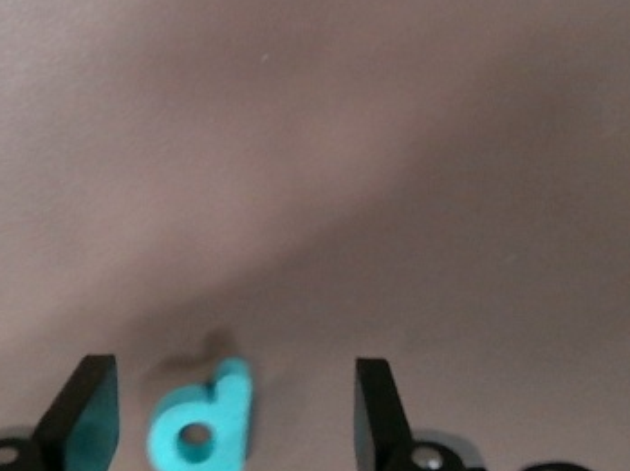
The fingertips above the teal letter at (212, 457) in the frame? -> yes
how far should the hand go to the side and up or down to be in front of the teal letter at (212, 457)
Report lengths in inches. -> 0.3 in left, 0.9 in down
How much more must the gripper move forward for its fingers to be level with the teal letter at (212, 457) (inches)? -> 0.5 in
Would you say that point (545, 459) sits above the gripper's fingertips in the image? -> no
